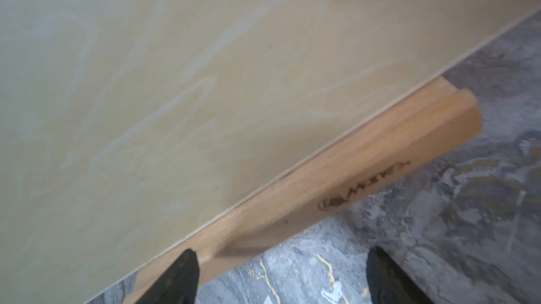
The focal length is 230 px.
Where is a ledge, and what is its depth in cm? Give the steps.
Location: (343, 176)
Endpoints: (283, 177), (312, 224)
Size in the image = sqrt((312 - 283)^2 + (224 - 177)^2) = 55 px
Real size: about 2.2 cm
Depth = focal length * real size / size in the image = 230 * 2.2 / 55 = 9.2 cm
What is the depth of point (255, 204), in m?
0.106
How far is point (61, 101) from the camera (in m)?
0.065
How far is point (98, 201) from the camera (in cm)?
9.6
